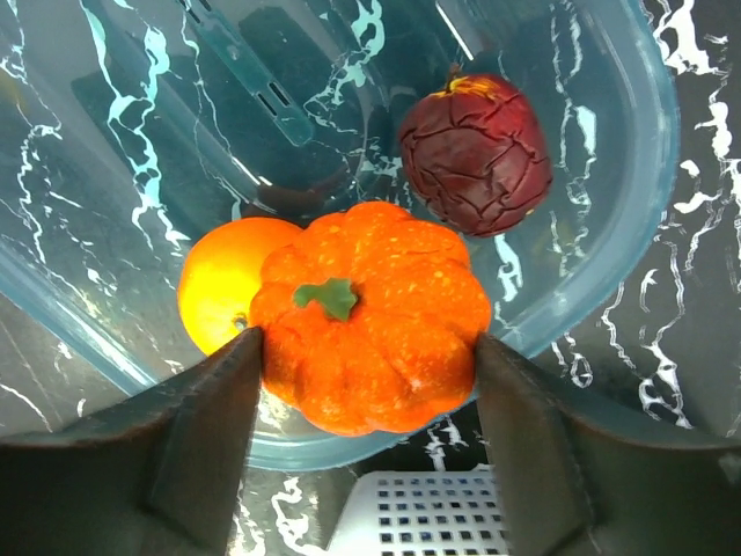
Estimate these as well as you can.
In this shot, the vertical image direction of the dark red fruit at 475,151 with respect to the orange round fruit at 214,278 is up.
The horizontal direction the orange round fruit at 214,278 must move in the image to reach the dark red fruit at 475,151 is right.
Pushing the orange round fruit at 214,278 to the orange toy pumpkin at 371,313 moves it, in depth from the camera, closer
In this photo, the way the orange round fruit at 214,278 must go, left or right, to reach the orange toy pumpkin at 371,313 is right.
Along the image's vertical axis, the orange toy pumpkin at 371,313 is displaced from the dark red fruit at 475,151 in this direction: down.
